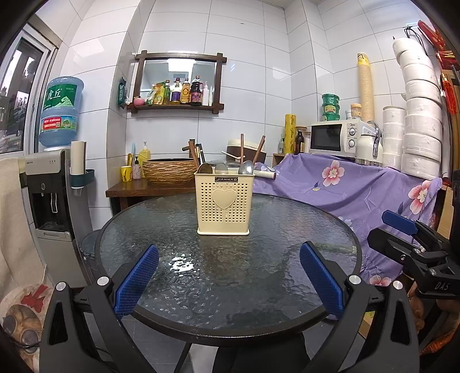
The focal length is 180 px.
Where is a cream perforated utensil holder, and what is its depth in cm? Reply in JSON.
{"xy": [224, 197], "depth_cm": 41.8}
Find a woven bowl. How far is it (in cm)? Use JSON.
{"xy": [166, 170], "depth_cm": 94.4}
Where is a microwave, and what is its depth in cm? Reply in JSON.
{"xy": [333, 137], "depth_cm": 100.4}
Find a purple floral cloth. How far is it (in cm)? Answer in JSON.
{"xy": [350, 190], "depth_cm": 74.3}
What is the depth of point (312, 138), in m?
1.209
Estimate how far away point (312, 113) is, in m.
1.275
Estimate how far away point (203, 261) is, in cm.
33.0
